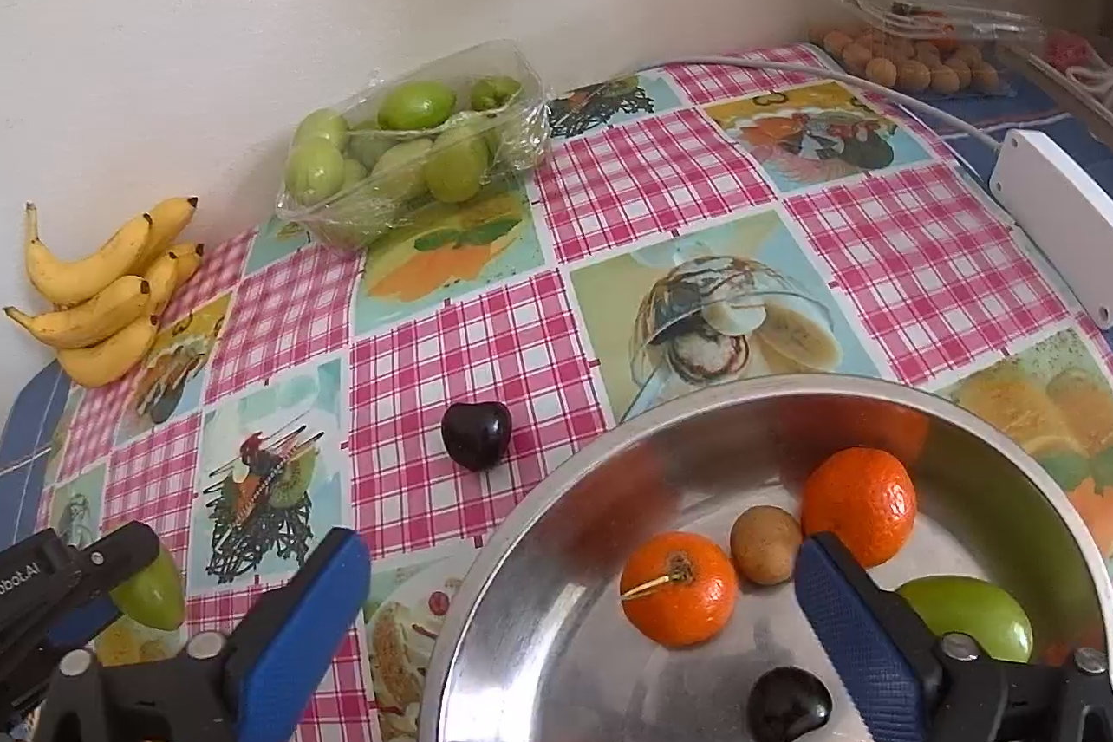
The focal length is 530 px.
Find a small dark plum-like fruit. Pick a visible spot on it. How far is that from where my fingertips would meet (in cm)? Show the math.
Where the fingertips would meet: pixel (582, 526), depth ~ 12.9 cm
Small dark plum-like fruit: pixel (473, 426), depth ~ 20.6 cm
Forward = object depth - fingertip depth = 20.6 - 12.9 = 7.7 cm
Right of the fingertips ~ -4.2 cm
Down from the fingertips ~ -1.8 cm
Distance = sqrt(forward**2 + right**2 + down**2) = sqrt(7.7**2 + (-4.2)**2 + (-1.8)**2) = 9.0 cm
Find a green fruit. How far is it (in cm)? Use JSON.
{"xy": [416, 106], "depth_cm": 30.1}
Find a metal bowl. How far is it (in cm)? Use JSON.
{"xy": [541, 669], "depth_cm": 16.6}
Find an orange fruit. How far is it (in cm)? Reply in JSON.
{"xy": [859, 497], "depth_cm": 14.3}
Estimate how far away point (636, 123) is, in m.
0.34
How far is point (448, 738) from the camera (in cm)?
13.6
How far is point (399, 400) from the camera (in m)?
0.25
